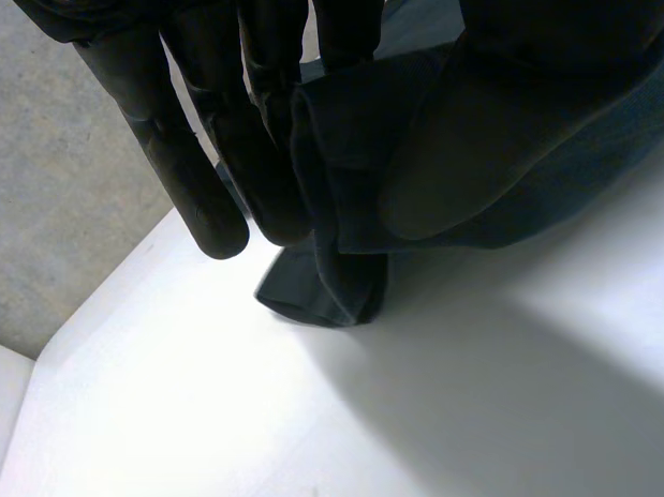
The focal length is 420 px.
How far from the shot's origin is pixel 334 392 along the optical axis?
0.206 m

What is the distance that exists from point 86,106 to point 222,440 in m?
0.530

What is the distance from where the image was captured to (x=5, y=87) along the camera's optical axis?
1.737 ft

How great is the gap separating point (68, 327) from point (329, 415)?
56.7 cm

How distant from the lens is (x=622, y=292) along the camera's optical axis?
0.496ft

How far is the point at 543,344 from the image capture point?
0.157 m

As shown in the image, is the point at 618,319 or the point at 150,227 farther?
the point at 150,227

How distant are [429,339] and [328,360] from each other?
0.059 metres

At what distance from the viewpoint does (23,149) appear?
55.6 centimetres

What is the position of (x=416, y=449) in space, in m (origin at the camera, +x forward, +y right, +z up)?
(0.162, 0.033, -0.078)

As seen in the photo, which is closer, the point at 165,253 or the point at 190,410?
the point at 190,410

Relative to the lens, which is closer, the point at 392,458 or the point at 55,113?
the point at 392,458

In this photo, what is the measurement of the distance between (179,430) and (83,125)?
488 mm

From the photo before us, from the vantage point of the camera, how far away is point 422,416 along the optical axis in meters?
0.170

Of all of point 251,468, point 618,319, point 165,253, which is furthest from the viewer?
point 165,253

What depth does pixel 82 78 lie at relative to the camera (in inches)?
22.07

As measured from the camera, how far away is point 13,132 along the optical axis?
54.6 cm

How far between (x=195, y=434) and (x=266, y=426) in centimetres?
6.1

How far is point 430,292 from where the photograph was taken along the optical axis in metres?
0.207

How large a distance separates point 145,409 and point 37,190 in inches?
16.86

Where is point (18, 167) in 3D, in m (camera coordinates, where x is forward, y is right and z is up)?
(0.560, -0.420, 0.109)

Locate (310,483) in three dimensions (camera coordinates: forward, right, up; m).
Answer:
(0.181, -0.009, -0.102)

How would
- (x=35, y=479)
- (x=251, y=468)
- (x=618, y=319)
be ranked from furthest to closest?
(x=35, y=479), (x=251, y=468), (x=618, y=319)
